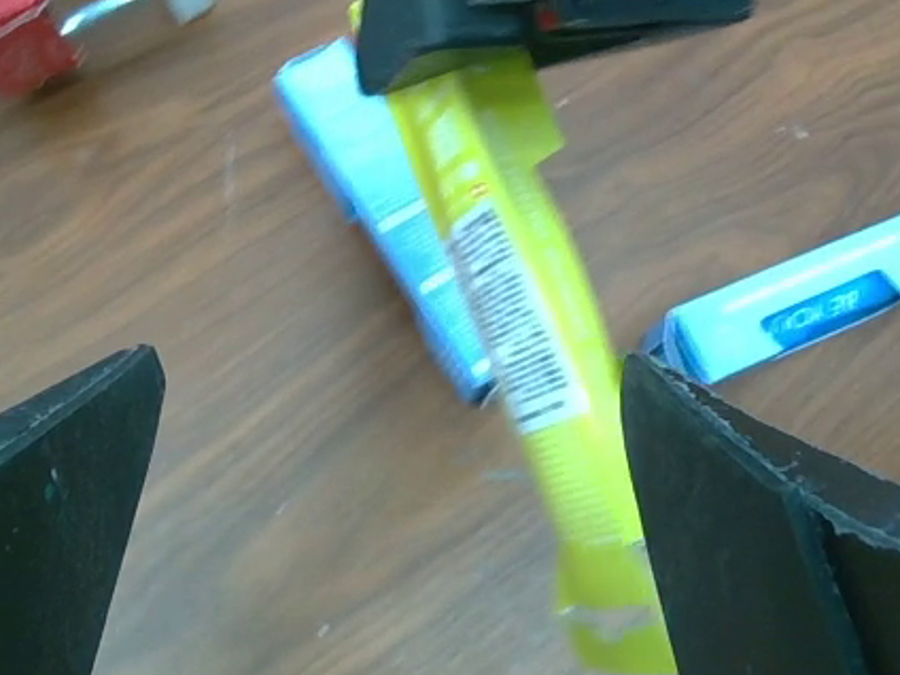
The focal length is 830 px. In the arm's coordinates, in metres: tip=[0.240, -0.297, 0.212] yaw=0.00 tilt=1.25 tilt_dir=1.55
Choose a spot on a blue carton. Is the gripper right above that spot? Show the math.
Blue carton: pixel (837, 285)
Spot straight below the gripper: (379, 498)
Offset right in the picture: about 0.184 m
Offset up in the picture: about 0.080 m
Picture right, in the arm's axes = (cos(yaw), sin(yaw)) = (cos(0.00), sin(0.00)) = (1.000, 0.000)
Picture up, in the arm's axes = (-sin(yaw), cos(yaw)) = (0.000, 1.000)
Move = offset right * picture right + offset up * picture up = 0.184 * (1.000, 0.000) + 0.080 * (0.000, 1.000) = (0.184, 0.080) m
Target = tip + move = (0.240, -0.297) + (0.184, 0.080) = (0.424, -0.217) m
Distance to move = sqrt(0.184^2 + 0.080^2) = 0.201 m
Lined up (within 0.02 m)? 0.201 >= 0.02, so no
